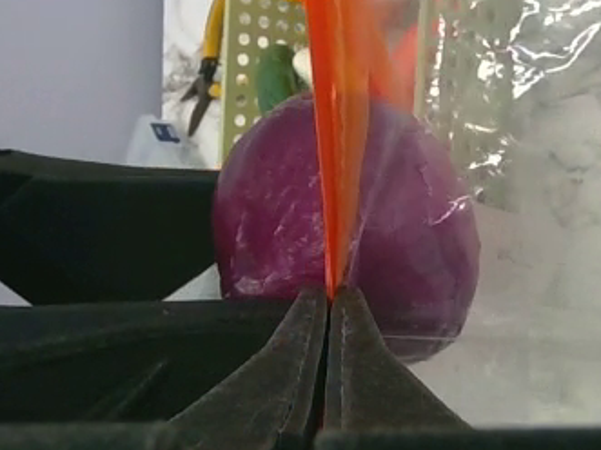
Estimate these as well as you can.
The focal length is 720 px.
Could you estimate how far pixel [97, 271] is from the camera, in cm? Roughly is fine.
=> Roughly 21 centimeters from the viewpoint.
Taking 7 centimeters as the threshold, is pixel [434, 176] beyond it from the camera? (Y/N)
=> Y
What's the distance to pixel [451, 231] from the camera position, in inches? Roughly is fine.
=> Roughly 6 inches from the viewpoint.
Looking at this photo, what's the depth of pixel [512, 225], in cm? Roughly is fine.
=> Somewhere near 41 centimeters.
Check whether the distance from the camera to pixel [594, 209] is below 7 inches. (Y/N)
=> N
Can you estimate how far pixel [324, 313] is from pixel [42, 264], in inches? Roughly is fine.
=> It comes to 4 inches.
